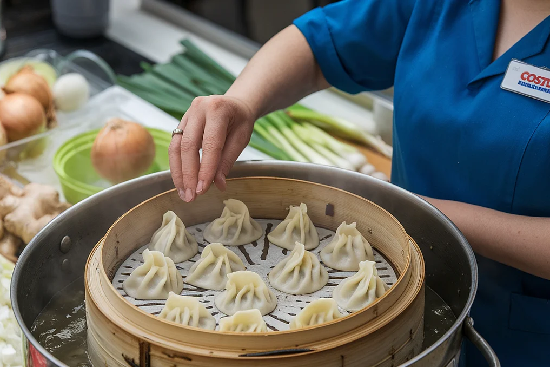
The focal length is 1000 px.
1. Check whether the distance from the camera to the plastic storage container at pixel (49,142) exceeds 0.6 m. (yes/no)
yes
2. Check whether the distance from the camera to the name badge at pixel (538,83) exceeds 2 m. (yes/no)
no
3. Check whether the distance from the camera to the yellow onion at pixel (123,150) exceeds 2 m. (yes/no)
no
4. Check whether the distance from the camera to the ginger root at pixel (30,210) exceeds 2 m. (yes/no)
no
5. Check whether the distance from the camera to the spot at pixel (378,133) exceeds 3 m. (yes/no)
no
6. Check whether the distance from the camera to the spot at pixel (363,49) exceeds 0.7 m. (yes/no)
yes
